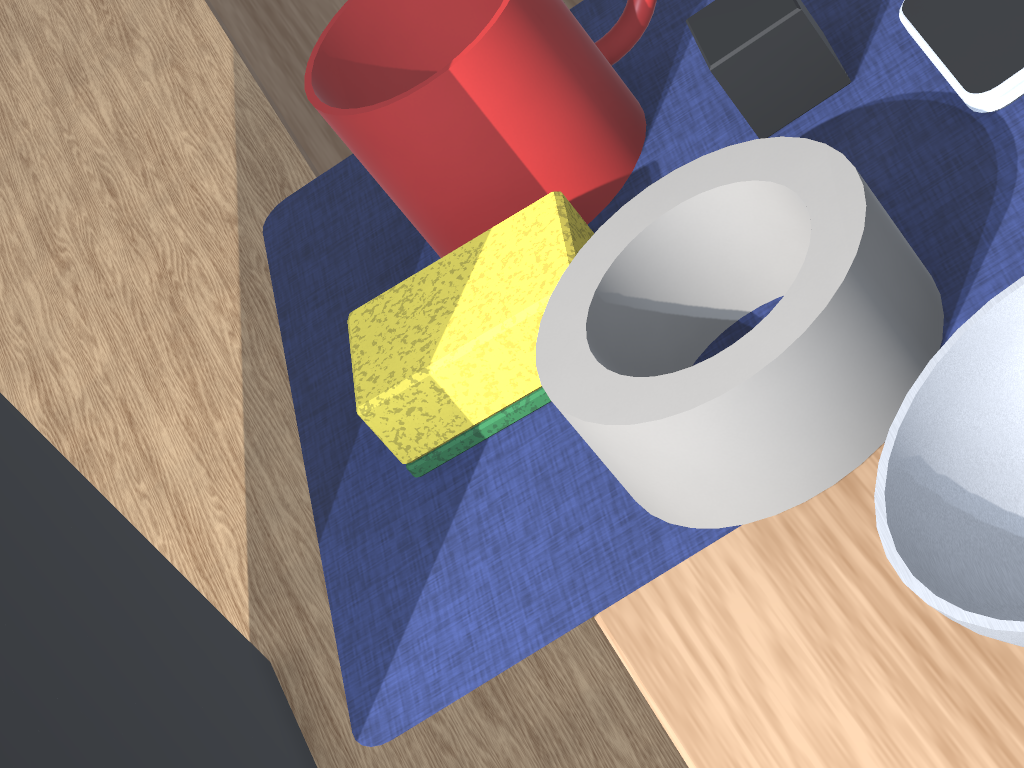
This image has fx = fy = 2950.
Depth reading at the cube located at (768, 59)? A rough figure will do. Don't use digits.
Ninety-six centimetres.
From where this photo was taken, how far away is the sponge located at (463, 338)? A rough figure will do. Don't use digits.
Ninety-three centimetres.
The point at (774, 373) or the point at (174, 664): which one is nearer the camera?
The point at (774, 373).
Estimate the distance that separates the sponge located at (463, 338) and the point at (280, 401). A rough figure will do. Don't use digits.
One hundred sixty-four centimetres.
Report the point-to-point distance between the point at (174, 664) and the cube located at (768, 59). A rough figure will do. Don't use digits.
One hundred fifteen centimetres.
